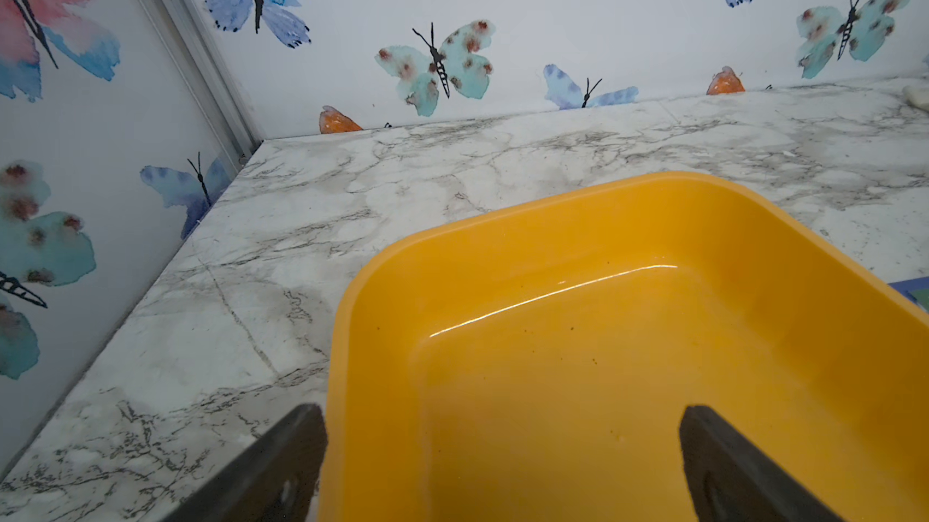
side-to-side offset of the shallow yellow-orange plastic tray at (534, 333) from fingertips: Measured left/right from the fingertips, the shallow yellow-orange plastic tray sits 23 millimeters right.
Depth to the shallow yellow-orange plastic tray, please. Seen from the camera, the shallow yellow-orange plastic tray lies at a depth of 232 millimeters.
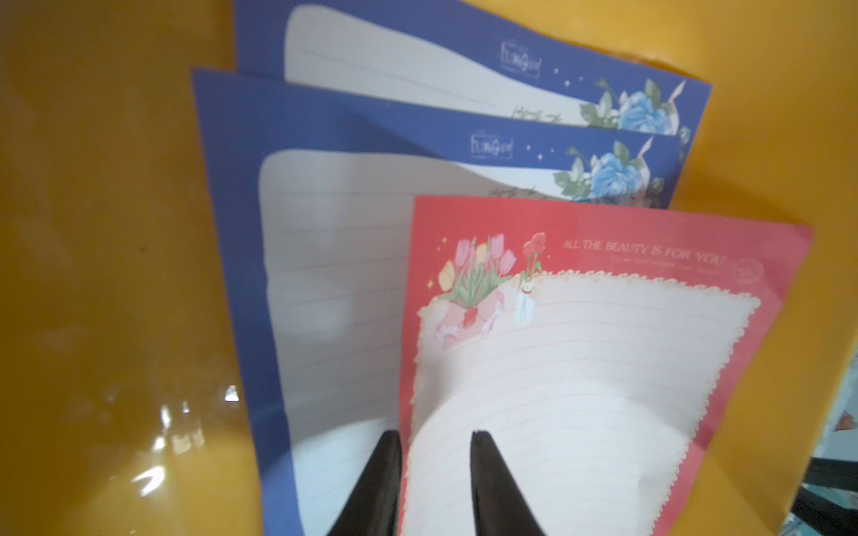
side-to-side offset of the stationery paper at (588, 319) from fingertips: Measured left/right from the fingertips, the stationery paper at (588, 319) sits 62 millimeters right.
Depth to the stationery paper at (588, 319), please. Seen from the camera, the stationery paper at (588, 319) lies at a depth of 121 millimeters.
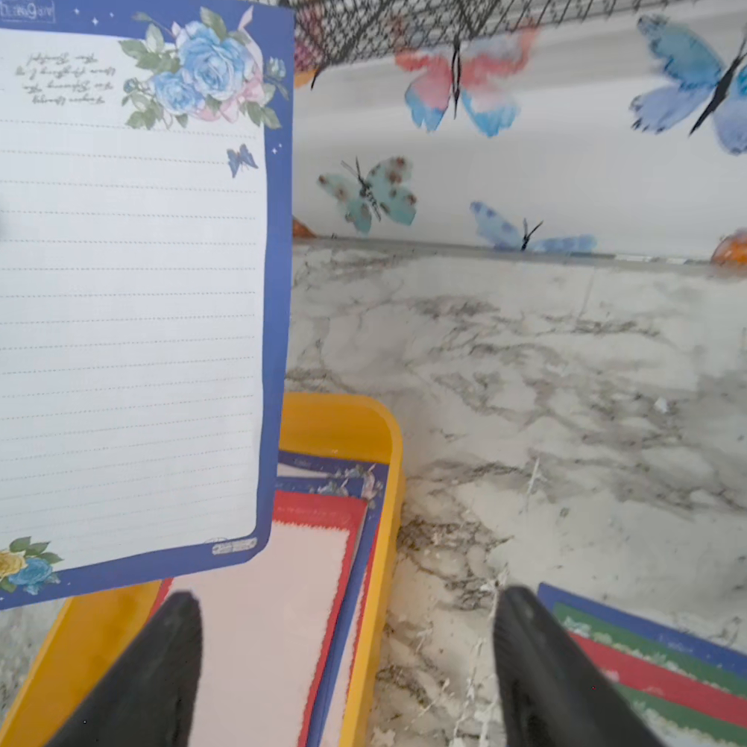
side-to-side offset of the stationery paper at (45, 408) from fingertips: Measured left/right from the fingertips, the stationery paper at (45, 408) sits 96 millimeters left.
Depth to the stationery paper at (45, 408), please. Seen from the camera, the stationery paper at (45, 408) lies at a depth of 164 millimeters.
